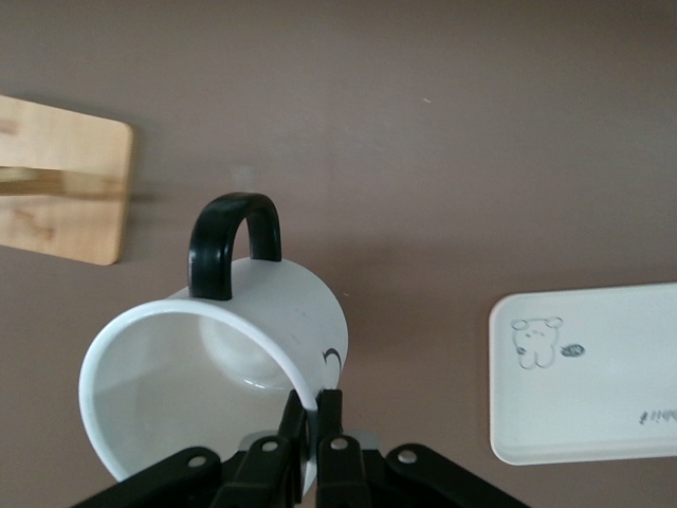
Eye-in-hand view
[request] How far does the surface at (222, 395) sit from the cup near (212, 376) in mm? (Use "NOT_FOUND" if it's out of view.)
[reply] 12 millimeters
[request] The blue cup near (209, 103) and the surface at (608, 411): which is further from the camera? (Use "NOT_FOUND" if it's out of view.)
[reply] NOT_FOUND
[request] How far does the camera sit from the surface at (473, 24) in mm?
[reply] 427 millimeters
